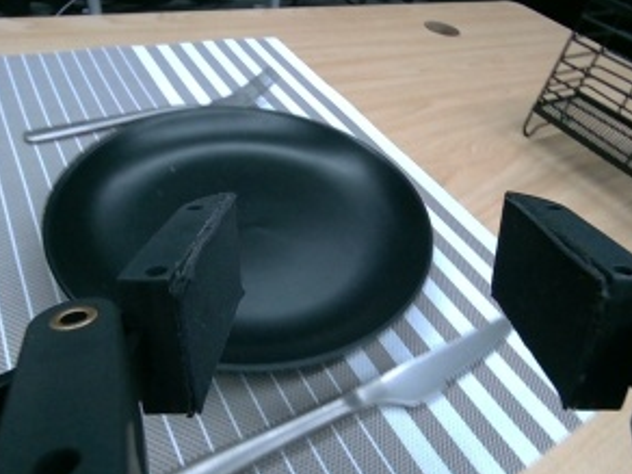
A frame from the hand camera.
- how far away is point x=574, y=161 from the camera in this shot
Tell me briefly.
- The camera is 42.2 centimeters from point x=574, y=161.
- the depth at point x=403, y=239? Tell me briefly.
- Roughly 28.6 centimeters from the viewpoint.
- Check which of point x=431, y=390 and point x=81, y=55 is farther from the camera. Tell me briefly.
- Point x=81, y=55, I'd say.
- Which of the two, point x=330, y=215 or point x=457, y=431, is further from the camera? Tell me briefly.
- Point x=330, y=215 is further.
